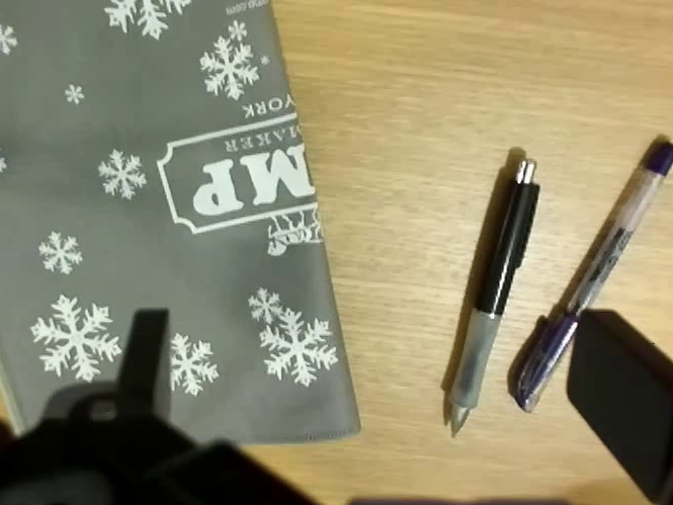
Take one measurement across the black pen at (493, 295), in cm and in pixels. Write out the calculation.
Physical span: about 14.0 cm
Edge pixels: (451, 429), (535, 163)
Apparent span = sqrt((535 - 451)^2 + (429 - 163)^2) = 279 px
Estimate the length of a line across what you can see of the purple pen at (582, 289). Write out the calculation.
Physical span: about 14.1 cm
Edge pixels: (518, 403), (667, 142)
Apparent span = sqrt((667 - 518)^2 + (403 - 142)^2) = 301 px
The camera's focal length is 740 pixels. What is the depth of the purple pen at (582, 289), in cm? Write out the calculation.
Distance from the camera = focal length * physical span / apparent span = 740 * 14.1 / 301 = 34.7 cm
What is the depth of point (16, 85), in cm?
33.1
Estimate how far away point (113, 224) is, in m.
0.35
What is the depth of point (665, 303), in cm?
36.0
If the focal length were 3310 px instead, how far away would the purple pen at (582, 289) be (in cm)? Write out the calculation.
Distance from the camera = focal length * physical span / apparent span = 3310 * 14.1 / 301 = 155.1 cm
